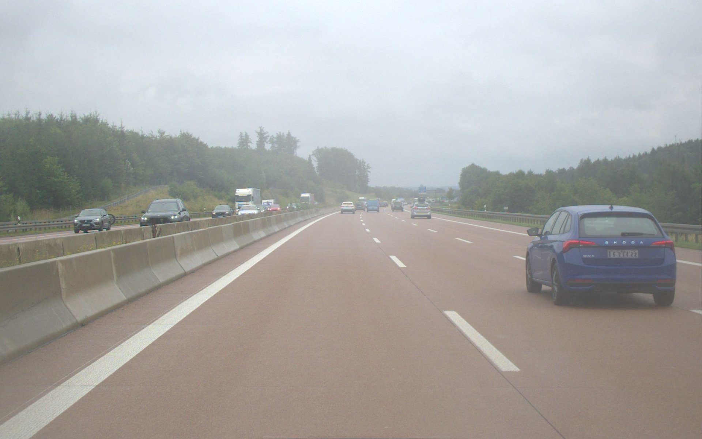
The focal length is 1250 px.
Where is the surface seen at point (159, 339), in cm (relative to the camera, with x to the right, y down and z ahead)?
(-205, 134, 1360)

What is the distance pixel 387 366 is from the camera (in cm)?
1144

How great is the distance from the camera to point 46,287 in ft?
44.4

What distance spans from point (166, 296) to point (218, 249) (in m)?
11.5

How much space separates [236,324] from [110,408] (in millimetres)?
6092

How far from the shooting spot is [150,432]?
325 inches

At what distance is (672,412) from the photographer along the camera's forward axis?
355 inches

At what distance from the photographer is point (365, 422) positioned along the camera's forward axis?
339 inches

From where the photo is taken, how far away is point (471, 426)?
27.9ft

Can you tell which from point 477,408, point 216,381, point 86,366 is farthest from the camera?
point 86,366

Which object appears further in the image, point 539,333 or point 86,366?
point 539,333

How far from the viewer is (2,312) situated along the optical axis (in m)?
11.8

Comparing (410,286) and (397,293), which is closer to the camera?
(397,293)

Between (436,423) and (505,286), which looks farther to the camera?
(505,286)

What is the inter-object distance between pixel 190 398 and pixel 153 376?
141 centimetres

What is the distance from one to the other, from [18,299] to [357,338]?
12.1 feet

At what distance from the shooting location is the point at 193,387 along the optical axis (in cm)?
1001

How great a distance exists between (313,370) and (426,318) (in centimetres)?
512

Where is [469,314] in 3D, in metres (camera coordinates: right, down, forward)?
(1.62, 1.32, 16.78)

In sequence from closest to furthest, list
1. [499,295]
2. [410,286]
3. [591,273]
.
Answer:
1. [591,273]
2. [499,295]
3. [410,286]

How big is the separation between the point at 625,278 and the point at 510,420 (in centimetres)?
775

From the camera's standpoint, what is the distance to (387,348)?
12883 millimetres

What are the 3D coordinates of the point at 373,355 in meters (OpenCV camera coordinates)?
(0.24, 1.38, 12.45)
